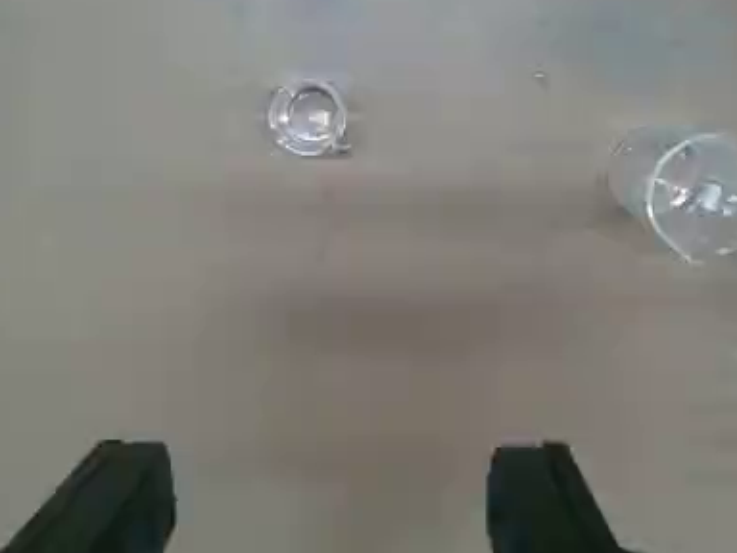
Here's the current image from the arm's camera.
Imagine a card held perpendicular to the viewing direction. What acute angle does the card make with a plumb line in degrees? 74°
